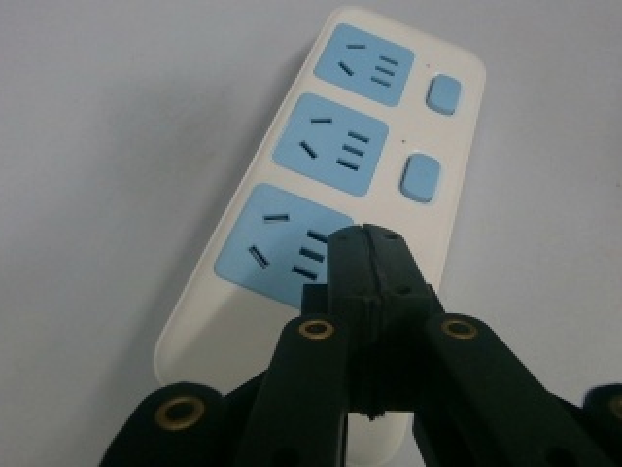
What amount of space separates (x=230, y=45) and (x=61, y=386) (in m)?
0.155

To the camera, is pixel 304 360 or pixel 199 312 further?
pixel 199 312

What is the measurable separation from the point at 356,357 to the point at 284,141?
8.6 centimetres

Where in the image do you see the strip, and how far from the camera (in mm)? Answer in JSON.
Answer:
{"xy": [339, 146], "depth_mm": 145}

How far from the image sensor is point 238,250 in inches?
4.91

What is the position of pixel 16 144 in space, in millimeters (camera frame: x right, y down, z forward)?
(-112, -34, 161)

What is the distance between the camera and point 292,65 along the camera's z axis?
0.197m

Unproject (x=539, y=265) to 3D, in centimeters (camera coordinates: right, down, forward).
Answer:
(9.4, 1.3, 17.1)

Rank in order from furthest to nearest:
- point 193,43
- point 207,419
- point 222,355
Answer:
point 193,43 > point 222,355 > point 207,419

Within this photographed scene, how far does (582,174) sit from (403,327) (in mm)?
168

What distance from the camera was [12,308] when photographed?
13.7 cm

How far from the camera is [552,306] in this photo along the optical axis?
0.164 meters

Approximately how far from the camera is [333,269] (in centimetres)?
8.8

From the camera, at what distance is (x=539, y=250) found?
0.572ft

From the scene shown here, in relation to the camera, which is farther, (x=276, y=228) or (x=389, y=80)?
(x=389, y=80)

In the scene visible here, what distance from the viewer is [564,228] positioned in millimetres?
181

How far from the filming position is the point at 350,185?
13.9 cm

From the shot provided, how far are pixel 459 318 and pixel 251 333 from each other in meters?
0.061
